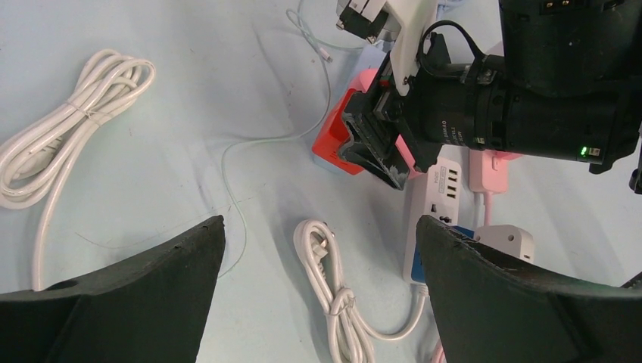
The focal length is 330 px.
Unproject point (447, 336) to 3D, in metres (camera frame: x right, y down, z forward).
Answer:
(0.043, 0.054, 0.113)

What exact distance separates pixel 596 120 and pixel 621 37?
41 mm

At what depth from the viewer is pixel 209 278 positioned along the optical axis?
5.06 inches

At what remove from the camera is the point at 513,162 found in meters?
0.49

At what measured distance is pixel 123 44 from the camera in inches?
13.73

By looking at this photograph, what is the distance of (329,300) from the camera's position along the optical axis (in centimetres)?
32.9

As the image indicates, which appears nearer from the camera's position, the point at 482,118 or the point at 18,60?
the point at 482,118

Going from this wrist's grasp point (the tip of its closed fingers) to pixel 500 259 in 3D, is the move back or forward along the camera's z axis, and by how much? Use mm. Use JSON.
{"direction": "back", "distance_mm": 58}

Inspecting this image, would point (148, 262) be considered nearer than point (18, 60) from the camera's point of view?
Yes

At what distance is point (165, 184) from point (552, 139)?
1.079 ft

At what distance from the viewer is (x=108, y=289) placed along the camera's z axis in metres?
0.07

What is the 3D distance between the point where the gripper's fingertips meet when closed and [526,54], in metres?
0.13

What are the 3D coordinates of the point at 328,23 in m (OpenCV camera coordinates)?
(0.007, -0.213, 0.438)

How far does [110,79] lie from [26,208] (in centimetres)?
13.3

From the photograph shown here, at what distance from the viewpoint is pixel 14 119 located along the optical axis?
30.4 centimetres

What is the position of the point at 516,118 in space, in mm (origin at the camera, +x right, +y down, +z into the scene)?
(114, -38, 191)

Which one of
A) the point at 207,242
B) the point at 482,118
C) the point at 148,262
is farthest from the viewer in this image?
the point at 482,118

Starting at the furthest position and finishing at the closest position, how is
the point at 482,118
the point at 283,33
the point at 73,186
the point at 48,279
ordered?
the point at 283,33
the point at 73,186
the point at 48,279
the point at 482,118

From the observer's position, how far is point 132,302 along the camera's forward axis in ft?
0.26

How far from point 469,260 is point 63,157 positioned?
0.34 m

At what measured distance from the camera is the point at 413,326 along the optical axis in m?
0.38

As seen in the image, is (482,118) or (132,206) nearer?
(482,118)

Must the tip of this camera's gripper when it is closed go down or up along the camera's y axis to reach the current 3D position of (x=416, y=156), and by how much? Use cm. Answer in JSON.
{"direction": "up", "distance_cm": 3.9}

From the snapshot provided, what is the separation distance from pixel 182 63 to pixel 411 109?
0.900 feet

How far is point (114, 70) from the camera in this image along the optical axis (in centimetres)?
30.6

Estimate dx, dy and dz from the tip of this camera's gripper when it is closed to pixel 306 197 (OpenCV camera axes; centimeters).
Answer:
(-1.7, -0.2, 22.7)

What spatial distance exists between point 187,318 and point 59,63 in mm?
351
